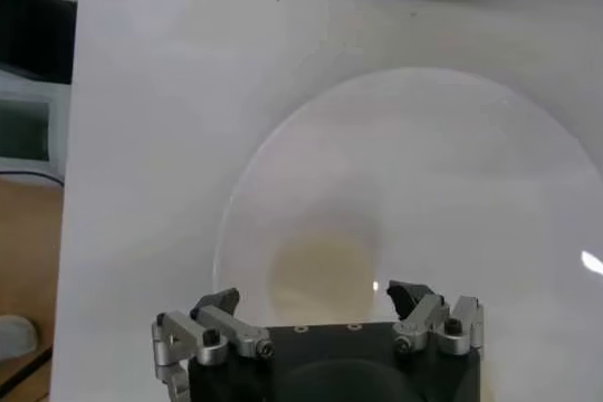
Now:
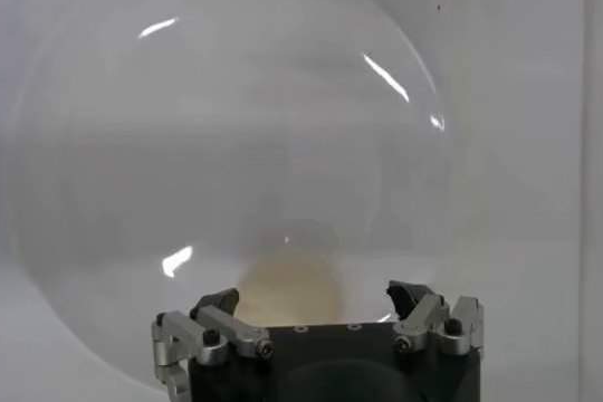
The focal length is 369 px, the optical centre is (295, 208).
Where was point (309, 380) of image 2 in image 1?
on the gripper
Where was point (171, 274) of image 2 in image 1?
hidden
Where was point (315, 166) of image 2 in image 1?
[470, 267]
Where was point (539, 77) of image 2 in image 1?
out of view
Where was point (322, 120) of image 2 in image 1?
[480, 223]
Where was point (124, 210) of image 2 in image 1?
[297, 294]
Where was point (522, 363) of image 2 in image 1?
out of view
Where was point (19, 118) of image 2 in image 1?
[221, 208]
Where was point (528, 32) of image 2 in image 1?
out of view
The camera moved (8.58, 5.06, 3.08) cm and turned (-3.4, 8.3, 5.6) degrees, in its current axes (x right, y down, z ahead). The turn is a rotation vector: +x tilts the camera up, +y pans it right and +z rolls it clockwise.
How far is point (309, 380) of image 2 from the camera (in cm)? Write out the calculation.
In image 1: it moves with the camera, so can't triangulate
Depth by eye ≈ 12.7 cm
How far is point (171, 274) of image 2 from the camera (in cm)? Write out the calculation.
In image 1: hidden, so can't triangulate
Depth by eye ≈ 26.7 cm
